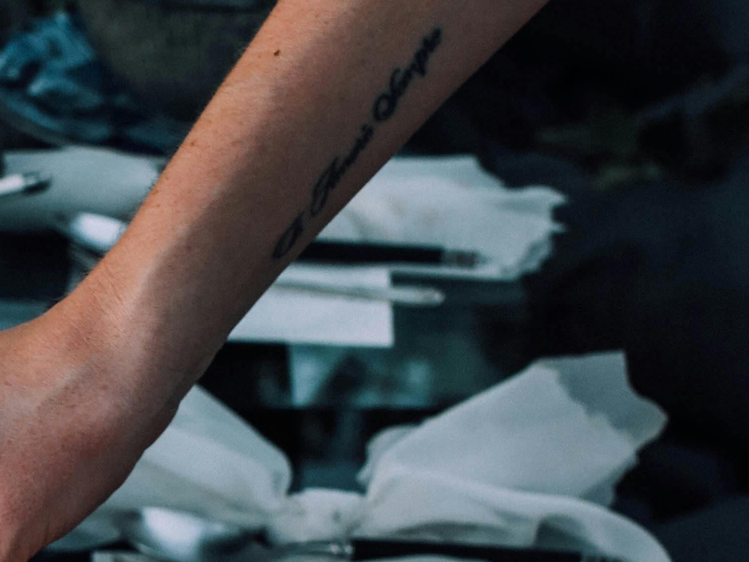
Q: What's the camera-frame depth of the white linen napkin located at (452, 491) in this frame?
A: The white linen napkin located at (452, 491) sits about 1.575 m away.
